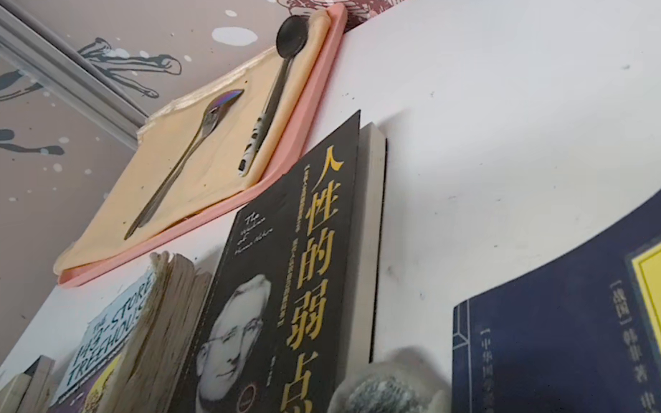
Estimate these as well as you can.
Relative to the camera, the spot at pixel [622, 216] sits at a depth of 0.153 meters.
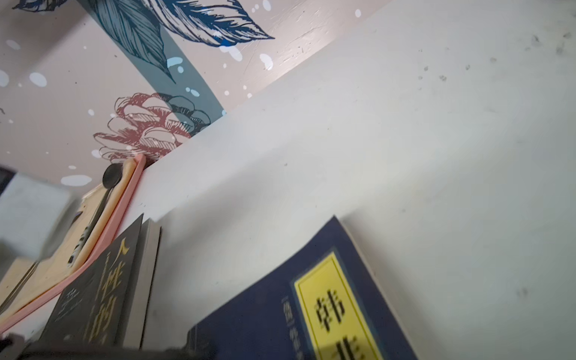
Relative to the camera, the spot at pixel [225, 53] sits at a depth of 0.400 meters.
